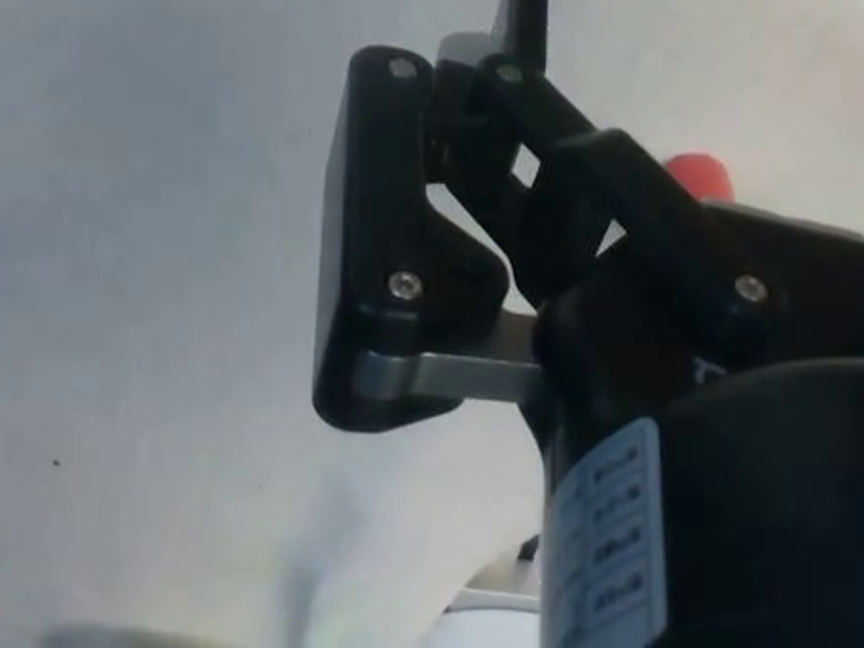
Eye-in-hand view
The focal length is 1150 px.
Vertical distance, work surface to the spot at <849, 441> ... 26.1 cm
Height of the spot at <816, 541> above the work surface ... 27.2 cm
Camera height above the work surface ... 33.3 cm
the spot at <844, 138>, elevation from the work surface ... 0.0 cm
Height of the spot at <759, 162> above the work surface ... 0.0 cm
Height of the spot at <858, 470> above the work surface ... 26.5 cm
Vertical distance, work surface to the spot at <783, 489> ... 26.6 cm
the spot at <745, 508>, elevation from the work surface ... 26.7 cm
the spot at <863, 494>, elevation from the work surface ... 26.7 cm
